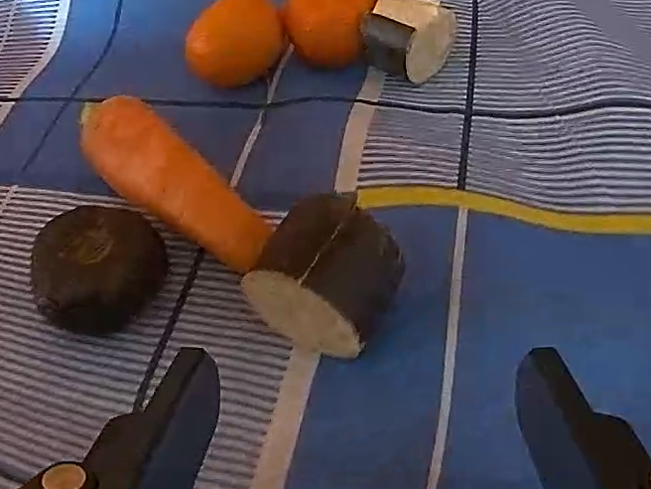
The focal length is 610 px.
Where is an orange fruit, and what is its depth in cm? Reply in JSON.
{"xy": [238, 36], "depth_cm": 22.1}
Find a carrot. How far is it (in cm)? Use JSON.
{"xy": [144, 161], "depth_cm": 17.9}
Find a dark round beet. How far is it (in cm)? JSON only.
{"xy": [100, 260], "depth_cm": 15.9}
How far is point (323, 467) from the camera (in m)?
0.133
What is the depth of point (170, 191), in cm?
17.3
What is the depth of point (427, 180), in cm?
19.2
